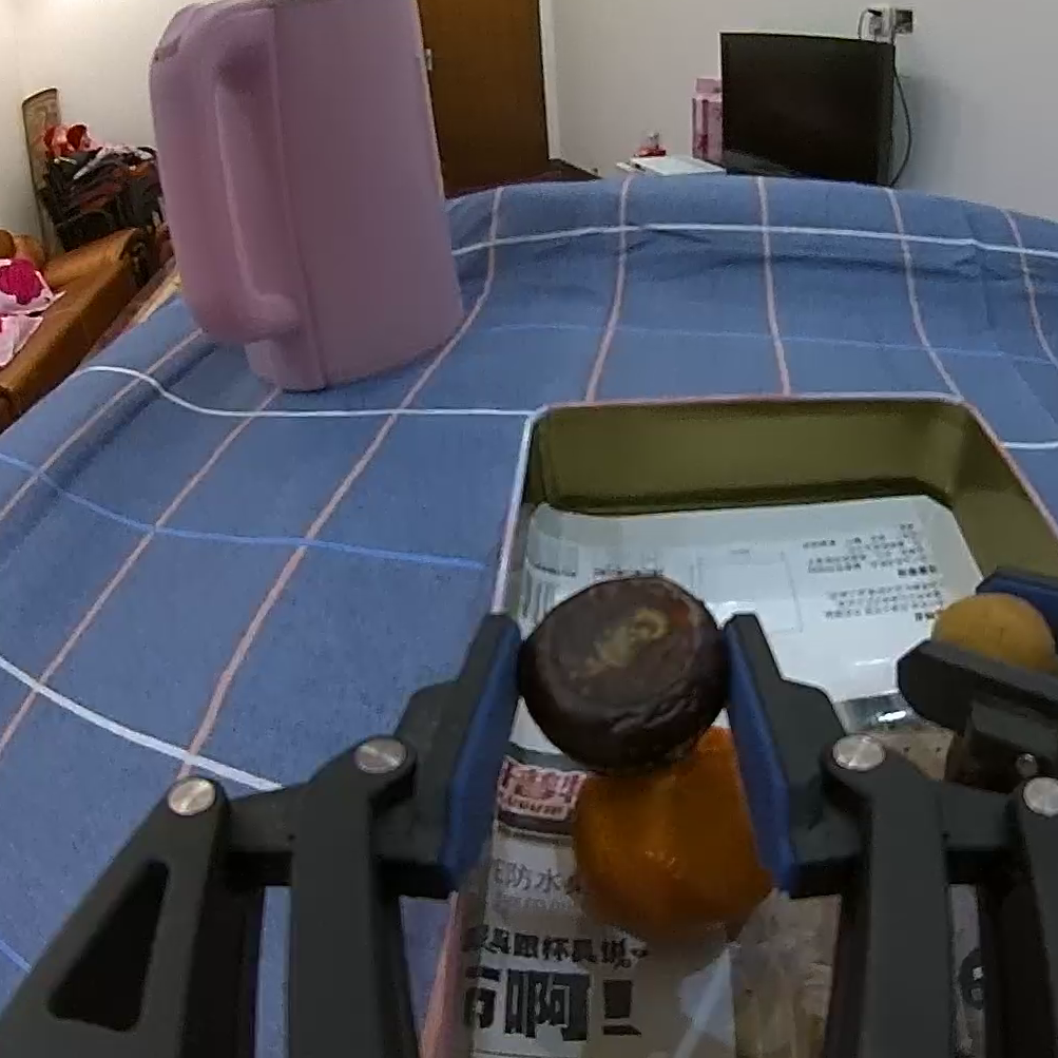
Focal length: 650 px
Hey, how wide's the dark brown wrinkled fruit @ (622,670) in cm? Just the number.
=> 3.5
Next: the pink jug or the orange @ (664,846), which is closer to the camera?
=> orange
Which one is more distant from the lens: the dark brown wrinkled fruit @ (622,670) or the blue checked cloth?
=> blue checked cloth
